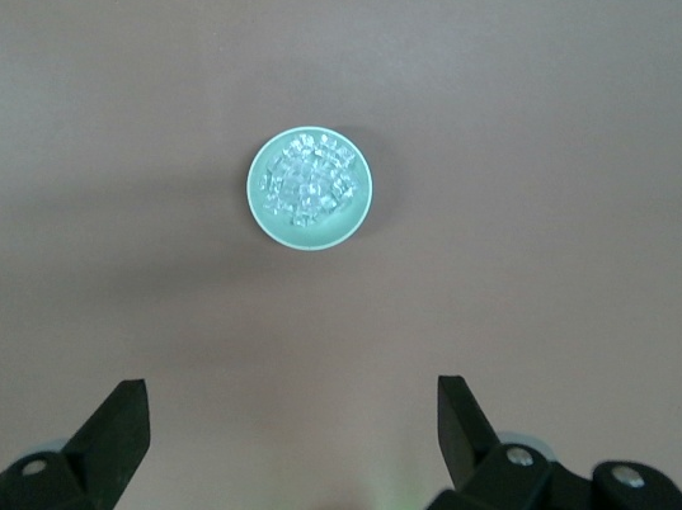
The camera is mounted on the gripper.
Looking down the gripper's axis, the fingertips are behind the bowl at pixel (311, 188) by 399 mm.
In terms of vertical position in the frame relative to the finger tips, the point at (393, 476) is further down.
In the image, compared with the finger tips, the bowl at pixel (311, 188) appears higher.
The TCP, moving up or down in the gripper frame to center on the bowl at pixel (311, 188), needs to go 36 mm up.
